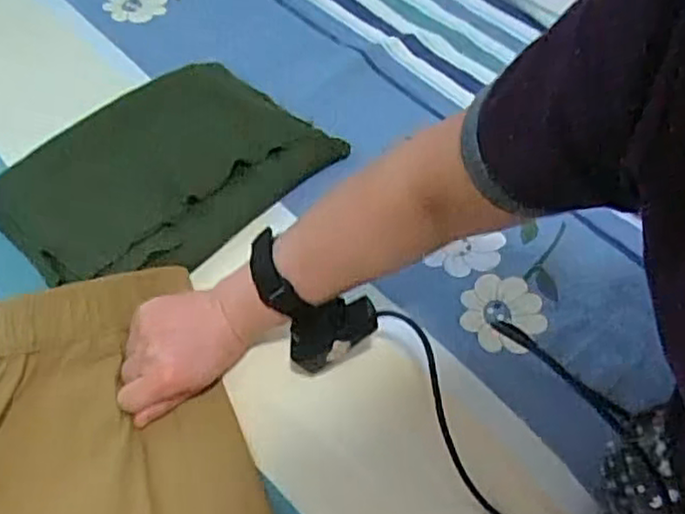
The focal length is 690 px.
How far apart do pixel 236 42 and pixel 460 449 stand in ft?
1.770

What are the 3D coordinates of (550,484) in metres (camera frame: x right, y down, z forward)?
(0.161, 0.176, 0.532)

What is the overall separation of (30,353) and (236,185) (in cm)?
23.7

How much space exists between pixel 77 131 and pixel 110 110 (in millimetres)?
39

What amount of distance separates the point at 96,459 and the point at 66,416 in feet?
0.126

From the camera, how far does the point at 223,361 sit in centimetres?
53.6

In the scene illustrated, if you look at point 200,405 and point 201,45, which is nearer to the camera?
point 200,405

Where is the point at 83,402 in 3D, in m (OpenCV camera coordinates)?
(-0.193, 0.108, 0.513)

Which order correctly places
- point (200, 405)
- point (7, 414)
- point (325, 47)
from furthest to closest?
point (325, 47), point (200, 405), point (7, 414)

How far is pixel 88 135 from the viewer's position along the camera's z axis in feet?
2.229

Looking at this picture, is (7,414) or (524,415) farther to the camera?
(524,415)

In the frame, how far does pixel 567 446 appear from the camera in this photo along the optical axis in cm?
54.0

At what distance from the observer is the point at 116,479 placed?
49.5 centimetres

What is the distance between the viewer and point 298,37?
83.3 cm

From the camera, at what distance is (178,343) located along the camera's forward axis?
0.515 metres

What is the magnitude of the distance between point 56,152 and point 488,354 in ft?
1.485

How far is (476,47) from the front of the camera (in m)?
0.832

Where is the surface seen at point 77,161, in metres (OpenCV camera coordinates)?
(-0.263, -0.095, 0.684)

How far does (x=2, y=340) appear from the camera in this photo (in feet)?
1.653

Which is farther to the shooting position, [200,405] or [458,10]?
[458,10]

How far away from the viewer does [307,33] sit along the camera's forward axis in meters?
0.839

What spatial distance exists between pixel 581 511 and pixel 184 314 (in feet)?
1.106

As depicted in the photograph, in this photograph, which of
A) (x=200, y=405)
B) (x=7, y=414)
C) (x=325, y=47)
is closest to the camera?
(x=7, y=414)
